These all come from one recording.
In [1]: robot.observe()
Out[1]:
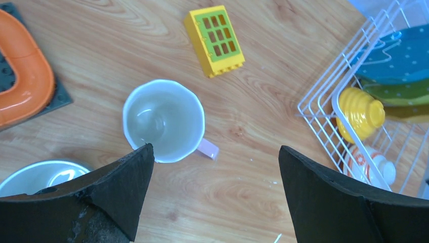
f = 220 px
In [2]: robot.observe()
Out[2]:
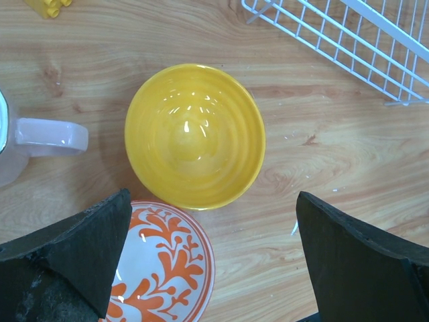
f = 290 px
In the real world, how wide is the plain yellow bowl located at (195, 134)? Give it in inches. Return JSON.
{"value_in": 4.9}
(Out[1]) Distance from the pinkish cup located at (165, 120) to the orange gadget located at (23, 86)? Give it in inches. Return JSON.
{"value_in": 6.3}
